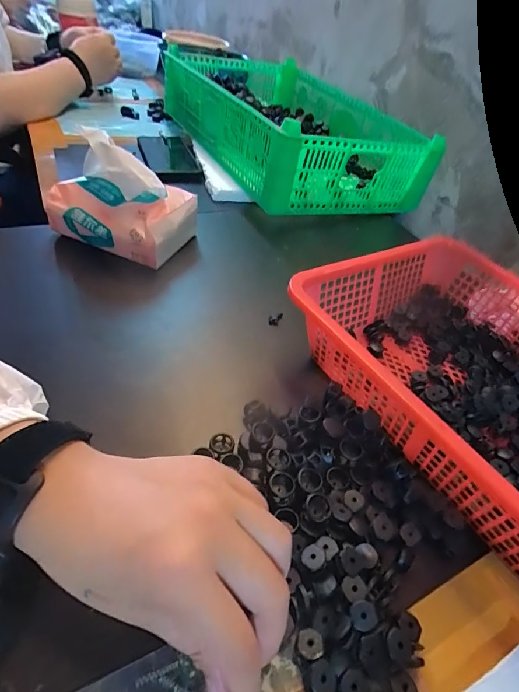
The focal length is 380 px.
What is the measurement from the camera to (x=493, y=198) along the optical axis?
57.1cm

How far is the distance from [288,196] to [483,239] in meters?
0.32

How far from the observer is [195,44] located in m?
0.94

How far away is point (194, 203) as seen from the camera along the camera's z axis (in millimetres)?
445

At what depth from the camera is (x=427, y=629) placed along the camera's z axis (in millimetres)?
212

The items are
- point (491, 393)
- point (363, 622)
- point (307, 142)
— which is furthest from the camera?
point (307, 142)

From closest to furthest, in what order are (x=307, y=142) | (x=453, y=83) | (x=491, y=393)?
(x=491, y=393)
(x=307, y=142)
(x=453, y=83)

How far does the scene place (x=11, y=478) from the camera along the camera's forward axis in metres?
0.17

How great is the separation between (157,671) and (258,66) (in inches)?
38.81

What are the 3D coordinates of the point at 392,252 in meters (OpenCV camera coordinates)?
(0.127, -0.089, 0.364)

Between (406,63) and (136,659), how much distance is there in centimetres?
84.0

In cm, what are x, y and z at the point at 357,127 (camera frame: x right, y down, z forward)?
(18.3, -40.8, 71.3)

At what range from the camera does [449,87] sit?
58.9cm

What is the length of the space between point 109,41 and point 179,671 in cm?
99.1

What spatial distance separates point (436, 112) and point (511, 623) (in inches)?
27.06

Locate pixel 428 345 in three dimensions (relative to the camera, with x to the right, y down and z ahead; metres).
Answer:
(0.165, 0.000, 0.372)

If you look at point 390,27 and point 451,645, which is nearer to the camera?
point 451,645

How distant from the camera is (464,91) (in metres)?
0.57

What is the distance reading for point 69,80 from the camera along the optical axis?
710 mm

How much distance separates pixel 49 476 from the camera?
180 millimetres

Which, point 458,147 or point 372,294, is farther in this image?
point 458,147

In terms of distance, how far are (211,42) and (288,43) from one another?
0.669 ft

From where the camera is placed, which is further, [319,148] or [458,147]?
[458,147]
